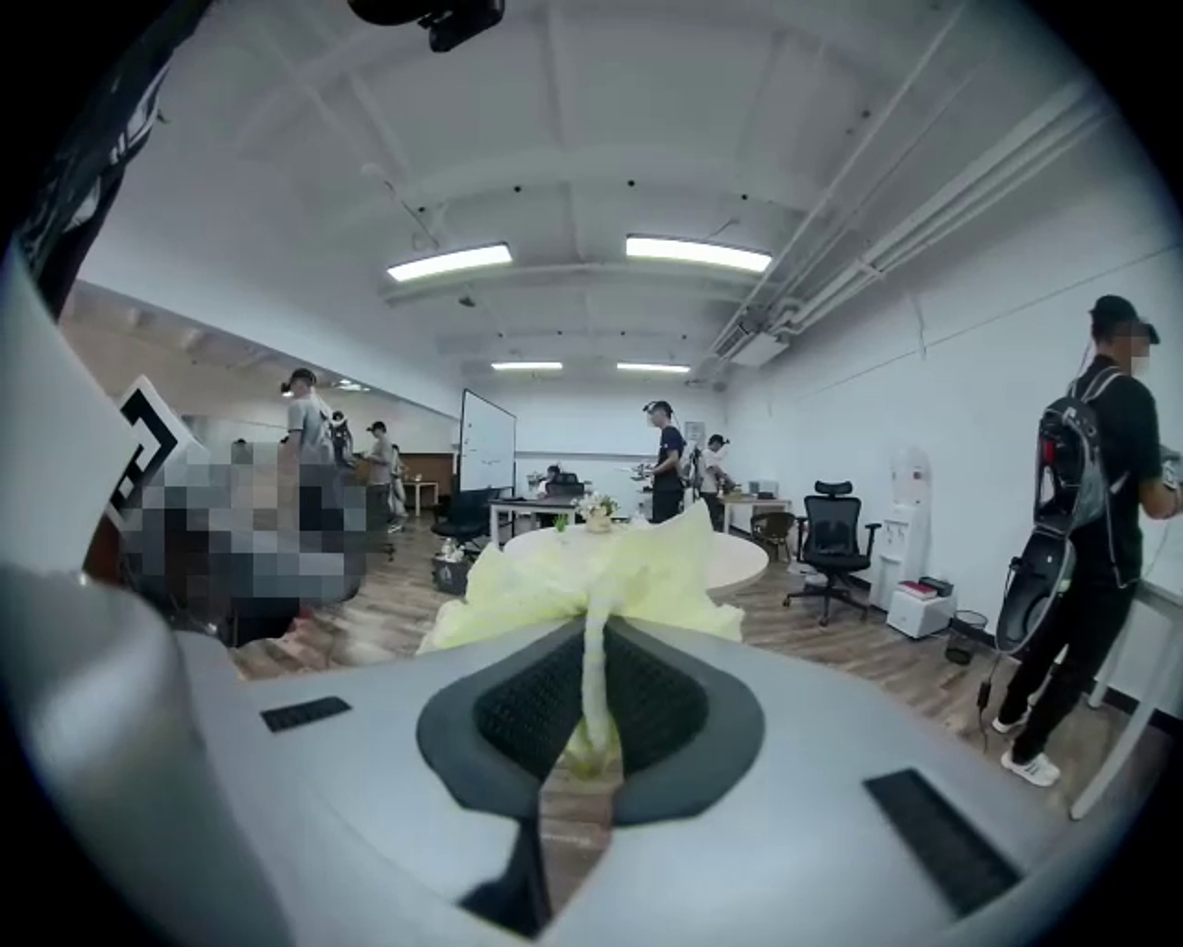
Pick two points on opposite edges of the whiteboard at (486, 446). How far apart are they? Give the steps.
Physical size ≈ 90.4 cm
Edge pixels: (485, 486), (489, 401)
Apparent size = √((489 − 485)² + (486 − 401)²) = 85 px
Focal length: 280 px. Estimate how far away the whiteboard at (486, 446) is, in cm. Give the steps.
Distance from the camera = focal length × physical size / apparent size = 280 × 90.4 / 85 = 297.8 cm
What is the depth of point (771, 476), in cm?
403.1
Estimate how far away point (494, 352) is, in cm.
500.4
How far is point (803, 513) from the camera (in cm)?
322.9
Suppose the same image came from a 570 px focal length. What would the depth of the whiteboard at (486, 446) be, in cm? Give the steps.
Distance from the camera = focal length × physical size / apparent size = 570 × 90.4 / 85 = 606.2 cm
